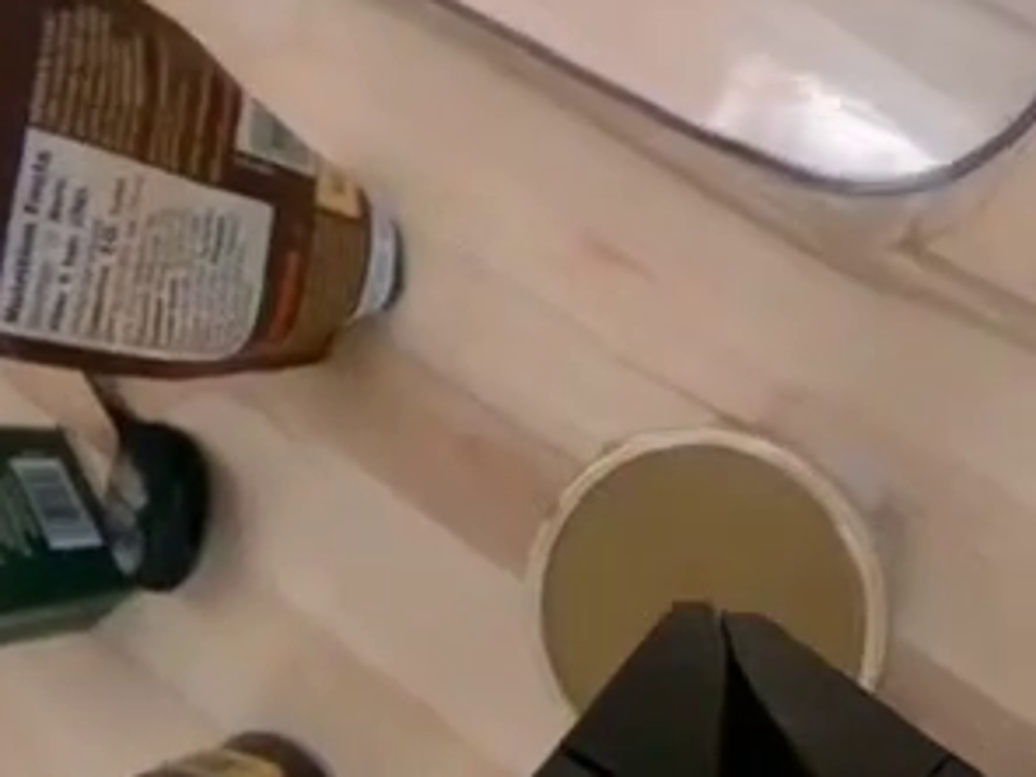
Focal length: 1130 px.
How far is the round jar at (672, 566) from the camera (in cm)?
18.2
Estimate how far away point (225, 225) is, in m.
0.258
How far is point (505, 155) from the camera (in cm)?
30.5
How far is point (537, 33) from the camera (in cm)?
30.3
